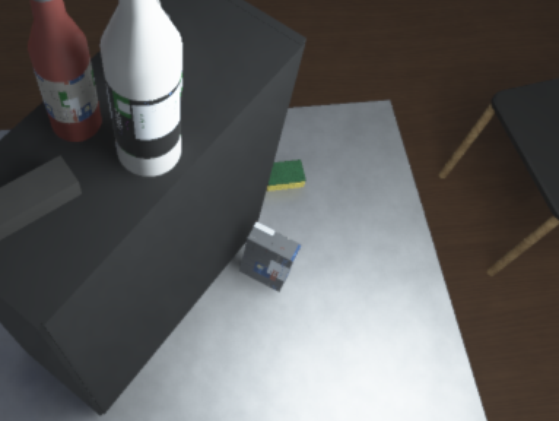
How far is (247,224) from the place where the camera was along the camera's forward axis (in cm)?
126.9

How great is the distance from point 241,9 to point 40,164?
1.140 feet

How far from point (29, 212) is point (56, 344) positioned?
0.526ft

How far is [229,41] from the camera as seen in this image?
0.84 m

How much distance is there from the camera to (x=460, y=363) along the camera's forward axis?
1331mm

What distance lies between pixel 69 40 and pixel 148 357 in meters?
0.76

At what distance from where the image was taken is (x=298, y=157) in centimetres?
149.1

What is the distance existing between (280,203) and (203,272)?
315mm

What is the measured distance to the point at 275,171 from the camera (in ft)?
4.69

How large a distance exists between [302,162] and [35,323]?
92.6cm

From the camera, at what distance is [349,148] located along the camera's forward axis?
152.1cm

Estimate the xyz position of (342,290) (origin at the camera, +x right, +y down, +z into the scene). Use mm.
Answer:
(130, 166, 1362)

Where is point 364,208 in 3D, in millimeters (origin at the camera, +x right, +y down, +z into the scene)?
(187, -5, 1456)

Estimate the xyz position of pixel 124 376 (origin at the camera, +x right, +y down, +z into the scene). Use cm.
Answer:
(-27.8, 29.8, 113.4)

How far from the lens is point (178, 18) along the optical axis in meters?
0.84

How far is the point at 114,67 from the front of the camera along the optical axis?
0.57m

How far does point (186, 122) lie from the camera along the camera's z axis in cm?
77.4
